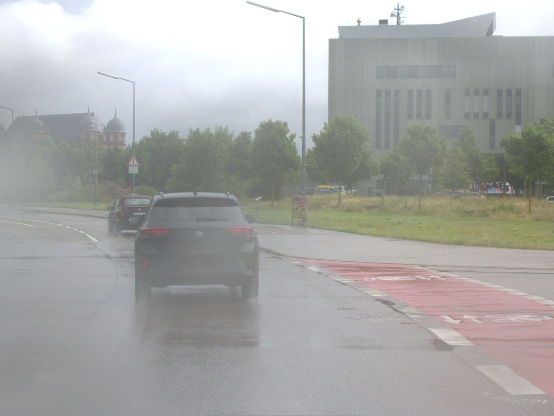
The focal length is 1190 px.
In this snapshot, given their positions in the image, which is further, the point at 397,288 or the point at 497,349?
the point at 397,288

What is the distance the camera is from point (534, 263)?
2491 cm

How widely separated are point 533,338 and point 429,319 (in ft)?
6.46

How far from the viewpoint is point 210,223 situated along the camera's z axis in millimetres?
15963

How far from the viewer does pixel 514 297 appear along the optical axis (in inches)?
671

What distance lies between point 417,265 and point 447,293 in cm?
694

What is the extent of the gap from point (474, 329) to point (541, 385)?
371cm

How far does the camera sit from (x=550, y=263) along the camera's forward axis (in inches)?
970

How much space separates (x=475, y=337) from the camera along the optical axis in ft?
40.9

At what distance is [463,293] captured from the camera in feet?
58.6

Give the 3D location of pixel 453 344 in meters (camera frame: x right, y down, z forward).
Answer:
(1.78, 1.37, 11.96)

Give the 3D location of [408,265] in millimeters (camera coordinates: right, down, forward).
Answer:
(2759, 1202, 24874)

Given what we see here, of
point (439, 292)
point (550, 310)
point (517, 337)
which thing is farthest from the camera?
point (439, 292)

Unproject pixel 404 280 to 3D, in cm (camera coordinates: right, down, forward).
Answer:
(223, 126, 2067)

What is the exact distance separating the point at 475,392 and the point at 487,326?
4802mm

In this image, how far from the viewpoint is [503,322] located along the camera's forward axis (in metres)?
13.9

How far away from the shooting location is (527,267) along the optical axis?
2380 centimetres

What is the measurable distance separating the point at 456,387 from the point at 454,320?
5108 mm

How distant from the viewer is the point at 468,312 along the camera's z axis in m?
15.3

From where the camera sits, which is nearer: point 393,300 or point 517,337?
point 517,337

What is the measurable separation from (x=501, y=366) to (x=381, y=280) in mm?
10337

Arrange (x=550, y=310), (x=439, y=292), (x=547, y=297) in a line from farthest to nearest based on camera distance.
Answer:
1. (x=439, y=292)
2. (x=547, y=297)
3. (x=550, y=310)

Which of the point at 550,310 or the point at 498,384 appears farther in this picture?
the point at 550,310
